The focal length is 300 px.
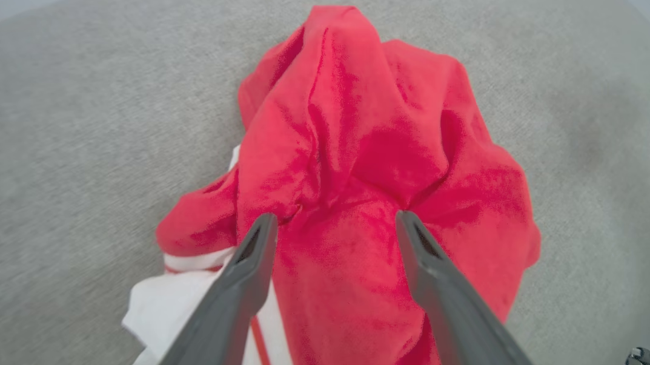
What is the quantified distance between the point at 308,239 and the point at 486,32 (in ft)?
0.873

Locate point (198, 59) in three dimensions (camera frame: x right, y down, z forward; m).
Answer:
(-0.087, -0.085, 0.207)

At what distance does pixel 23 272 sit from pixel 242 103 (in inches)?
5.58

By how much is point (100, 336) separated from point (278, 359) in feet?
0.303

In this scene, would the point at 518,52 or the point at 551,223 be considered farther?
the point at 518,52

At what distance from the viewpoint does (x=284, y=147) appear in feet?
0.418

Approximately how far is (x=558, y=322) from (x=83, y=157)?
1.069 feet

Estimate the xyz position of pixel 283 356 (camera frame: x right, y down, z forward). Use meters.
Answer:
(-0.016, 0.070, 0.121)

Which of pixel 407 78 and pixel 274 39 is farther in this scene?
pixel 274 39

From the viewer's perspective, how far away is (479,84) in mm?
242

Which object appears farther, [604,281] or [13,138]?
[604,281]

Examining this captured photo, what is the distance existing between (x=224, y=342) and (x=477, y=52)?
290 millimetres

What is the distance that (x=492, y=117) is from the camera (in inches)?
9.16

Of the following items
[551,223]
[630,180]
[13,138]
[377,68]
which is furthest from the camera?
[630,180]

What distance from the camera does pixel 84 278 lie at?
0.151m

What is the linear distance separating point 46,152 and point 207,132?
0.088 meters

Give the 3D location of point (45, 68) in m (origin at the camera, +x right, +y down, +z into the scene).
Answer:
(-0.181, -0.074, 0.191)

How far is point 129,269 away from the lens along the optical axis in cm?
15.6

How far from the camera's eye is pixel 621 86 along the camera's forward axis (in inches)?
11.41

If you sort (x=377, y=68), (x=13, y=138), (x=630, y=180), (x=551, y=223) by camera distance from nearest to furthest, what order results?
(x=377, y=68) < (x=13, y=138) < (x=551, y=223) < (x=630, y=180)

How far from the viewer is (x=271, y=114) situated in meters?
0.130

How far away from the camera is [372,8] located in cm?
25.1

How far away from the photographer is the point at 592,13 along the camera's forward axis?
12.96 inches
